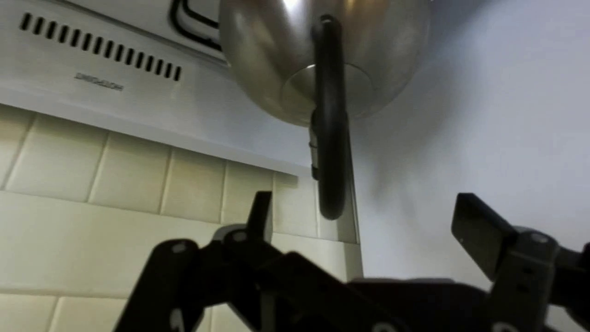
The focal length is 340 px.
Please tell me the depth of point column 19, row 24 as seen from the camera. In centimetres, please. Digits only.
33.9

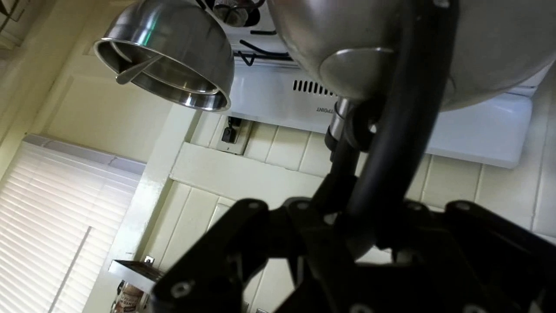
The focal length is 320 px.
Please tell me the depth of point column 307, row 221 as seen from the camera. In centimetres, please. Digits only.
11.5

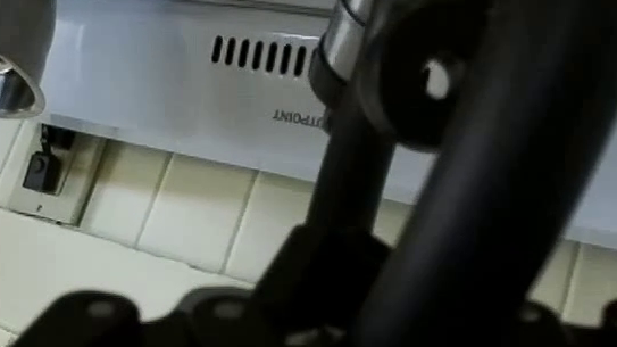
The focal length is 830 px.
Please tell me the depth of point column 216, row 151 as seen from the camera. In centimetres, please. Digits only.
60.9

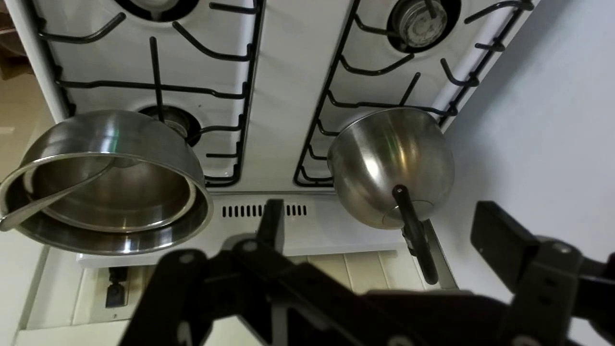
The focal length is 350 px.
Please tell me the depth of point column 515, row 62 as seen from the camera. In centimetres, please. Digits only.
58.3

